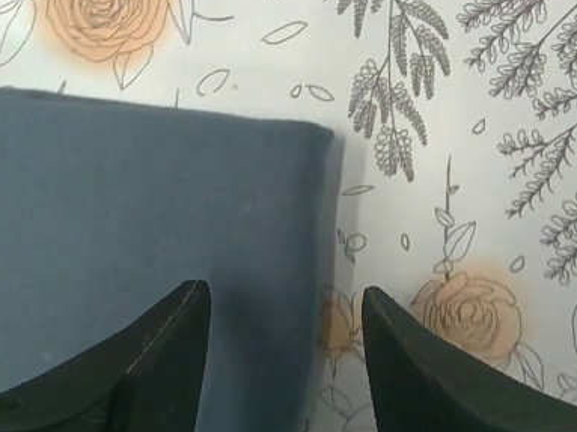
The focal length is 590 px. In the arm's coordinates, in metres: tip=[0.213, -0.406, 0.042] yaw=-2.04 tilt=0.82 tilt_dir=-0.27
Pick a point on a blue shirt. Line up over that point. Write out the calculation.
Blue shirt: at (42, 235)
Going straight down, the gripper lands at: (293, 285)
Offset right in the image ≈ -0.076 m
Offset up in the image ≈ 0.012 m
Image right, in the arm's axes = (cos(yaw), sin(yaw)) = (cos(-2.04), sin(-2.04)) = (-0.452, -0.892)
Image up, in the arm's axes = (-sin(yaw), cos(yaw)) = (0.892, -0.452)
Move = offset right * image right + offset up * image up = -0.076 * (-0.452, -0.892) + 0.012 * (0.892, -0.452) = (0.045, 0.062) m
New position = tip + move = (0.213, -0.406) + (0.045, 0.062) = (0.258, -0.344) m
Distance to move = sqrt(0.045^2 + 0.062^2) = 0.077 m
Already lined up (within 0.02 m)? 0.077 >= 0.02, so no
